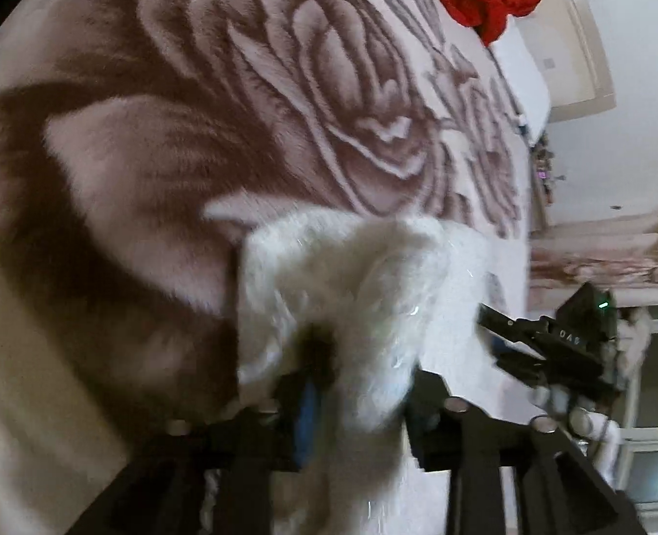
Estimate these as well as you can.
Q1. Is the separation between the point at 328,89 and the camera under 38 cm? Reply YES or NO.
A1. YES

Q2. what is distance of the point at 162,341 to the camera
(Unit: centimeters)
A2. Roughly 11.0 cm

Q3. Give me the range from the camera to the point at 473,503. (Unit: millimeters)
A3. Roughly 41 mm

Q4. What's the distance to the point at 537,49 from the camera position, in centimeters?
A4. Roughly 74.4 cm

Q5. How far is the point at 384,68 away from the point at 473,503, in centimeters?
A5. Roughly 32.1 cm

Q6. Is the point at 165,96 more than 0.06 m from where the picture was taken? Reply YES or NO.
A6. YES

